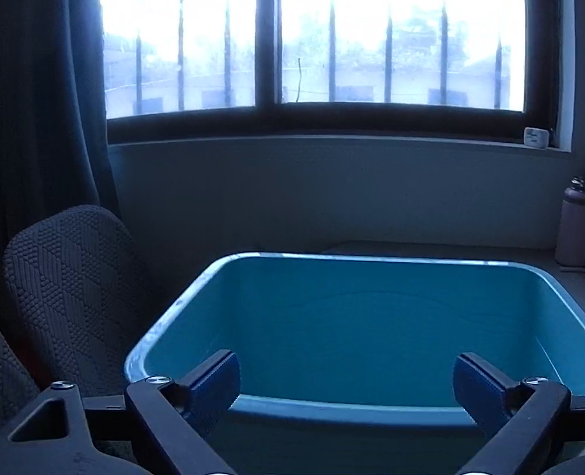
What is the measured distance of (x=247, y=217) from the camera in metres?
1.079

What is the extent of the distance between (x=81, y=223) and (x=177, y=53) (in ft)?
1.880

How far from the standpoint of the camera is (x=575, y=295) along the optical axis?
27.15 inches

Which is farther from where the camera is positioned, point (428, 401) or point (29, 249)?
point (29, 249)

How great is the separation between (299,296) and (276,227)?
0.653 m

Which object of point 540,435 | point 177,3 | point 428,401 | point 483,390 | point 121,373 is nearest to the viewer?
point 540,435

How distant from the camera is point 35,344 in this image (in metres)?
0.685

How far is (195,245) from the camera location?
1135mm

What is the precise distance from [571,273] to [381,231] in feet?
1.472

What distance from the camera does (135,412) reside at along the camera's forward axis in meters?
0.086

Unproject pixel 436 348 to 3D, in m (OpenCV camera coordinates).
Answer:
(0.139, 0.109, 0.401)

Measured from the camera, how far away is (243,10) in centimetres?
106.6

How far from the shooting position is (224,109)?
113.1 cm

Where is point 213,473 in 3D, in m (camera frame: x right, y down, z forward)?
(-0.014, 0.039, 0.065)

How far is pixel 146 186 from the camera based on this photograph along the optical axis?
112.1 cm

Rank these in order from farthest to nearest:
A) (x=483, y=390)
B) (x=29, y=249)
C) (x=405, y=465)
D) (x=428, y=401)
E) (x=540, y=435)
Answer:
1. (x=29, y=249)
2. (x=428, y=401)
3. (x=405, y=465)
4. (x=483, y=390)
5. (x=540, y=435)

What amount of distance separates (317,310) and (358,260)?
0.210 ft

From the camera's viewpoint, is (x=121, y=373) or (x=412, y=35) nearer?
(x=121, y=373)

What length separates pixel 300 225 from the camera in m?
1.054

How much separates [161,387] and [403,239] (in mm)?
948

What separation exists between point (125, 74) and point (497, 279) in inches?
48.49

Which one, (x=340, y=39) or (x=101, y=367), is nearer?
(x=101, y=367)

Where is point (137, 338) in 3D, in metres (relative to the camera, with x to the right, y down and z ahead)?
(-0.365, 0.230, 0.959)
